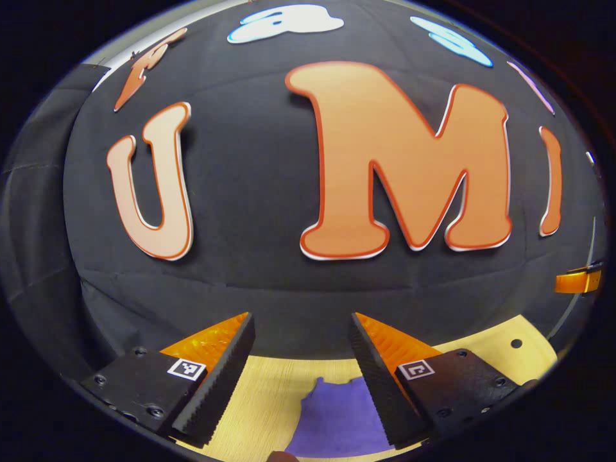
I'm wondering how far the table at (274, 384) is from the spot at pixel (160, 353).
About 21.2 inches
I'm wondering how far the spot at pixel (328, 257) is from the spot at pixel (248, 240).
About 4.9 inches
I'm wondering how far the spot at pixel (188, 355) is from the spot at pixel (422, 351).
About 4.8 inches
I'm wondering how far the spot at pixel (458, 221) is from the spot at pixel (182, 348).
About 13.5 inches
